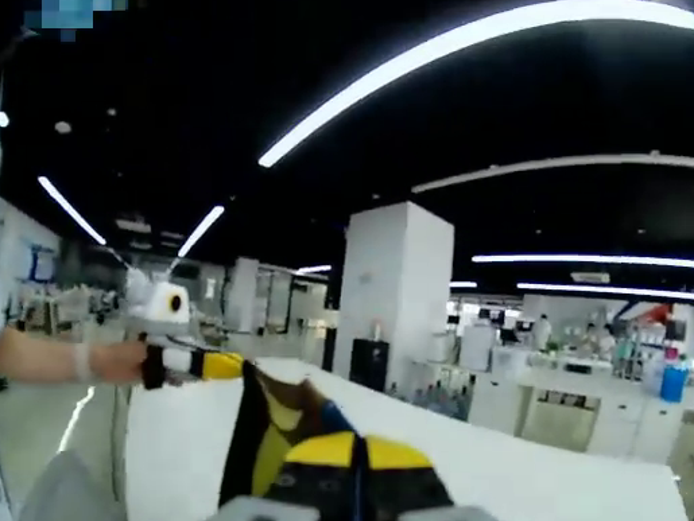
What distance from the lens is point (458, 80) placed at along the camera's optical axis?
174.4 centimetres

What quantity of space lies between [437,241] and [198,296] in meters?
5.212

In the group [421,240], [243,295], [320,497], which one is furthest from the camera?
[243,295]

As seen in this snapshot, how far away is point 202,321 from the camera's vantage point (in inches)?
207.70

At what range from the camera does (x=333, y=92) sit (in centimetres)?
179.0

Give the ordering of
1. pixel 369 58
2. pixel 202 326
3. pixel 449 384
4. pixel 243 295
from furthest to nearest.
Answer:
1. pixel 243 295
2. pixel 202 326
3. pixel 449 384
4. pixel 369 58

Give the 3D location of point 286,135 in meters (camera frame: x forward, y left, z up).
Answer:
(2.277, 0.528, 1.114)

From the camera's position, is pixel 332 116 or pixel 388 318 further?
pixel 388 318

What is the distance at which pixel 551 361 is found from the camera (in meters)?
3.766

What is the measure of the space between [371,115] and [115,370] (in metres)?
2.621

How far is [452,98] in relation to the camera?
196.5 centimetres

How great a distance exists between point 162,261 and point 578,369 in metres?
9.030

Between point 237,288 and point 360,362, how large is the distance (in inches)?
170.78

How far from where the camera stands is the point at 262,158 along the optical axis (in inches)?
103.44

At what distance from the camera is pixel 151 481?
1.138 feet

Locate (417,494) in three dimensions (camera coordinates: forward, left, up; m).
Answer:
(0.056, -0.019, -0.063)

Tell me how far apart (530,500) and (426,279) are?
9.955ft

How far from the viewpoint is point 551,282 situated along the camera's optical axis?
217.55 inches

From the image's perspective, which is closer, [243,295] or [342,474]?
[342,474]

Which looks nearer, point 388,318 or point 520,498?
point 520,498

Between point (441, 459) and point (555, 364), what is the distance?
15.580 feet

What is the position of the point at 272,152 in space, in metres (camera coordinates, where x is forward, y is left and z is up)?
(2.539, 0.710, 1.060)

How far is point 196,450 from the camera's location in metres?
0.537
